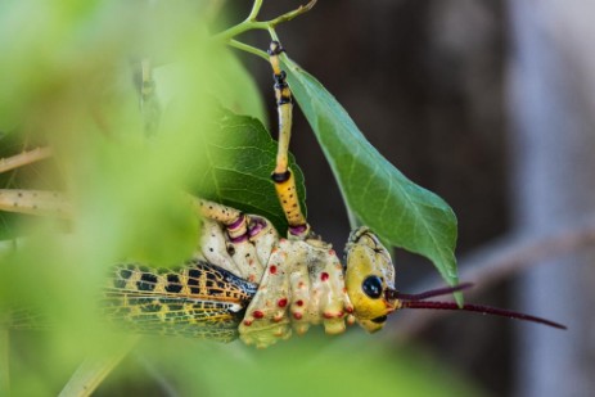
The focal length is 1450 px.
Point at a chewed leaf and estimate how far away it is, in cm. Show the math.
Pixel: (375, 180)
Endpoints: (283, 57), (455, 283)
Size in the image = √((455 - 283)² + (283 - 57)²) = 284 px
Physical size ≈ 3.4 cm
Depth = focal length × physical size / size in the image = 1450 × 3.4 / 284 = 17.4 cm
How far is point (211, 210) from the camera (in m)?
0.198
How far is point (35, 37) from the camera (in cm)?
11.2
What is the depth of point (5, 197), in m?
0.189
